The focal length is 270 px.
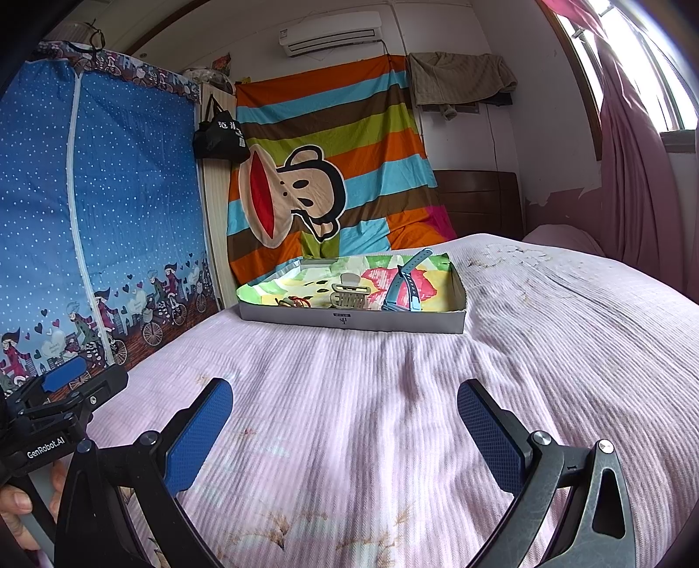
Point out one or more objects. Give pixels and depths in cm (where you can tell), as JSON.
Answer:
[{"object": "pink bedspread", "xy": [437, 393], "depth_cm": 22.6}, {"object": "striped monkey blanket", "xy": [323, 174], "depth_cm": 155.3}, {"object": "blue watch band", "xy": [404, 287]}, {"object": "small red-and-dark bracelet", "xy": [295, 300]}, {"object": "shallow grey cardboard tray", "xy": [349, 323], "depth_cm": 35.9}]

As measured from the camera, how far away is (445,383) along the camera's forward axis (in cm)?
23.5

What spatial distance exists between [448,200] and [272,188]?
1116mm

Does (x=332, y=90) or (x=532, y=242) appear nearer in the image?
(x=532, y=242)

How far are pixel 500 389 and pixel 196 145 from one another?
4.949 ft

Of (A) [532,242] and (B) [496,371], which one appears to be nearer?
(B) [496,371]

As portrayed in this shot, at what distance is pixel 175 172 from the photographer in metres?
0.927

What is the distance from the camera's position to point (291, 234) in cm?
140.2

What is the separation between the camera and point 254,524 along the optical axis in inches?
4.40

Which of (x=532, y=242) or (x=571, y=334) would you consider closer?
(x=571, y=334)

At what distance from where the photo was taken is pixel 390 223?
144.1cm

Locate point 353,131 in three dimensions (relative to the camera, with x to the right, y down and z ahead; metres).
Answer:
(0.055, -1.135, 1.499)

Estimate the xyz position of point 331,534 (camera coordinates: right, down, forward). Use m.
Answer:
(-0.007, 0.130, 0.111)

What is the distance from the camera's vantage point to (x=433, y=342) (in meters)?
0.299

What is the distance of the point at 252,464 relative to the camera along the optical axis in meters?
0.158

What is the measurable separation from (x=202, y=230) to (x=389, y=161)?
1.144m

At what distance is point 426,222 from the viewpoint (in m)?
1.446

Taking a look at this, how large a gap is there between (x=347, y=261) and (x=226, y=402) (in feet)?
1.644
